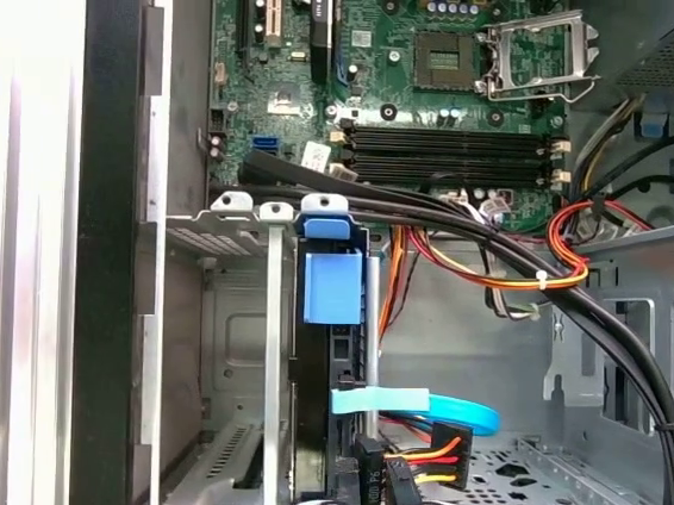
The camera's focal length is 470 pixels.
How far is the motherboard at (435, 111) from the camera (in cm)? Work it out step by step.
Real span ≈ 24.4 cm
Edge pixels: (211, 103), (564, 117)
Apparent span = √((564 − 211)² + (117 − 103)²) = 353 px
Distance = focal length × real span / apparent span = 470 × 24.4 / 353 = 32.5 cm
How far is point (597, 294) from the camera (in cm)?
28.9
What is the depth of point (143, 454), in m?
0.160
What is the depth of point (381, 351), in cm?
33.4
